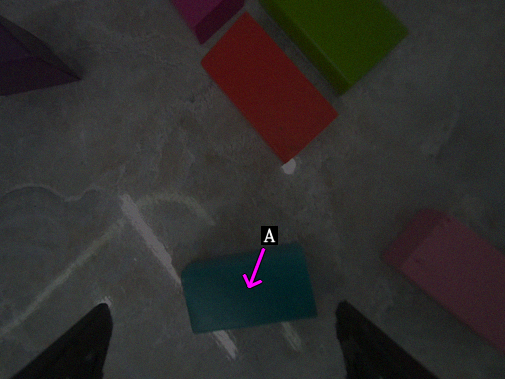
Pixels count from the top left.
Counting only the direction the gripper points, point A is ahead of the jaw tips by 15mm.
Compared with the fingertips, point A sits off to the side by 10mm to the right.
